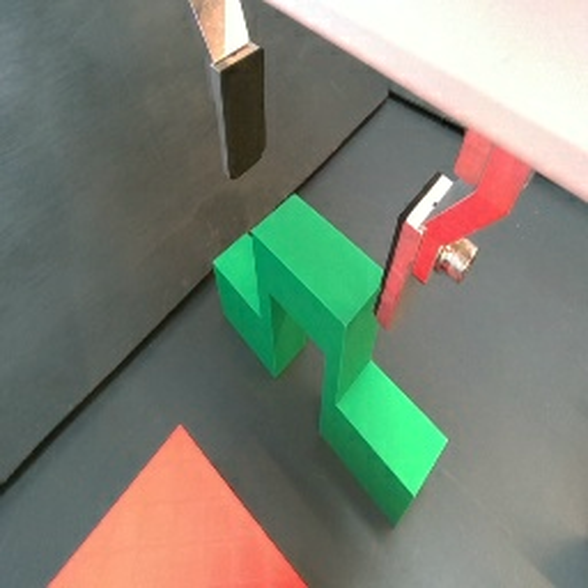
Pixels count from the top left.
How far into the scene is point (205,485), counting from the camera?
Along the camera's viewing axis, point (205,485) is 6.5 in out.
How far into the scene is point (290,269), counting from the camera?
Along the camera's viewing axis, point (290,269) is 6.5 in out.
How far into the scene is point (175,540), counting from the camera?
Along the camera's viewing axis, point (175,540) is 6.1 in out.
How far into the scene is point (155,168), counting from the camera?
Along the camera's viewing axis, point (155,168) is 10.4 in out.
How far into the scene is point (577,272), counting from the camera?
Along the camera's viewing axis, point (577,272) is 11.4 in out.
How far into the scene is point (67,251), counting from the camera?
Along the camera's viewing axis, point (67,251) is 9.1 in out.
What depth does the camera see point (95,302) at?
The range from the camera to point (95,302) is 9.5 in.
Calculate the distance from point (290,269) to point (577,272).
The direct distance between point (290,269) and point (577,272) works out to 10.5 in.
